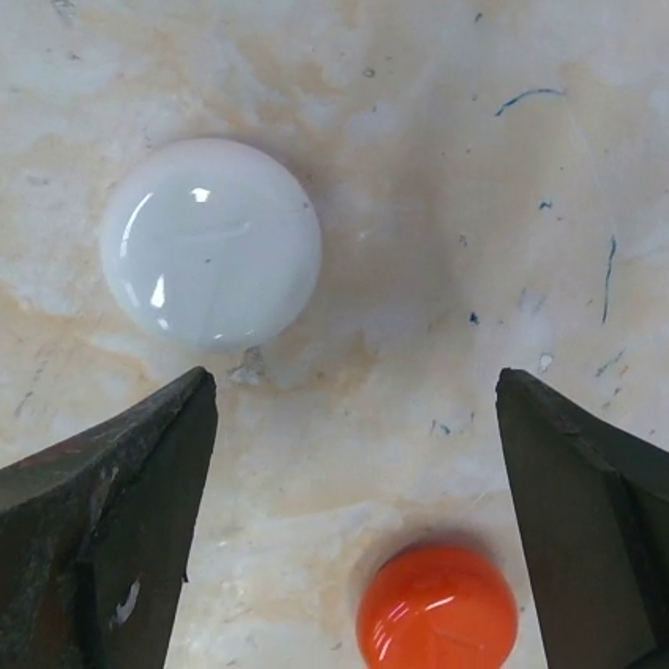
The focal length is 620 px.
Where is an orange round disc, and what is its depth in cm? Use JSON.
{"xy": [439, 606], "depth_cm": 17.5}
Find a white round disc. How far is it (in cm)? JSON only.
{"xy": [212, 242], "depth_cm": 14.0}
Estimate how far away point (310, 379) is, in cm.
16.8
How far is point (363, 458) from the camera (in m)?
0.179
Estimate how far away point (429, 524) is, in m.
0.189
